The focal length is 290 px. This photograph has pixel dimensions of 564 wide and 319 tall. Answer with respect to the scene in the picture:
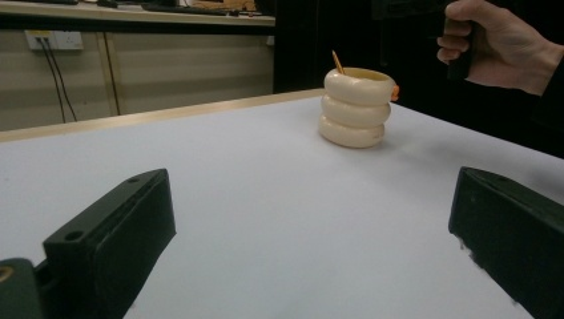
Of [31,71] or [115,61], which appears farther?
[115,61]

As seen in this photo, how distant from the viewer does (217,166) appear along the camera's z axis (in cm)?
34.3

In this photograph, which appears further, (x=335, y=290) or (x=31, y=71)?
(x=31, y=71)

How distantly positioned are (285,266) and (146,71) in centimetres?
147.8

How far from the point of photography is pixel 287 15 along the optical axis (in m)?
1.374

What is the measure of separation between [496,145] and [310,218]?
0.404 meters

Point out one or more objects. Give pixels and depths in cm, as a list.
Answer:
- holder (358, 108): 39.2 cm

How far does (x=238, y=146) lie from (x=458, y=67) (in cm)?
30.3

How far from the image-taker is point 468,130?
536 millimetres

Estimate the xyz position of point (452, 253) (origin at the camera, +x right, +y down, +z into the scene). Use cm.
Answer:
(15.1, 8.3, 25.4)

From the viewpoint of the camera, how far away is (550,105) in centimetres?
31.9

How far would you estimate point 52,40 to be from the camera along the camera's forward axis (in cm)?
111.4

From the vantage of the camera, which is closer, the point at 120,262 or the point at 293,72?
the point at 120,262

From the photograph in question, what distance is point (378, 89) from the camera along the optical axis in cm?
37.9

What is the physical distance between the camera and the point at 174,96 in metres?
1.580

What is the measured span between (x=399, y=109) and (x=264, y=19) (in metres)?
1.353

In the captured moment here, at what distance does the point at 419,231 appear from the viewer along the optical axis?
27.5 centimetres

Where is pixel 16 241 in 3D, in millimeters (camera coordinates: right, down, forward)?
(-203, 62, 219)
